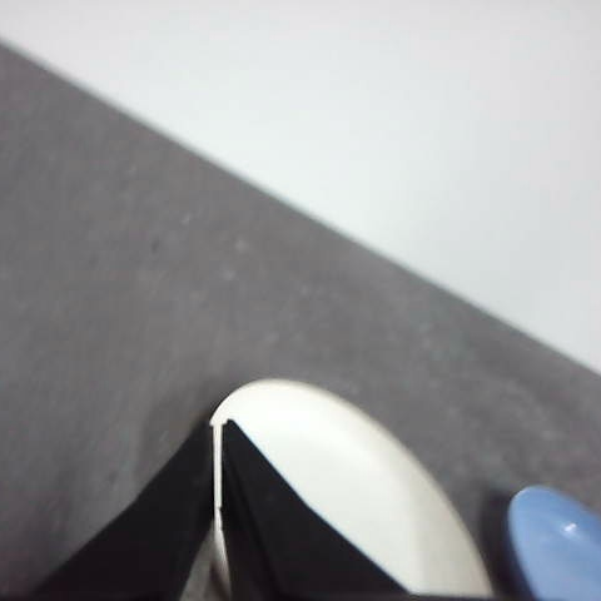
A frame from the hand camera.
Distance, please: fingertips to the white plate at (359, 501). 11.6 inches
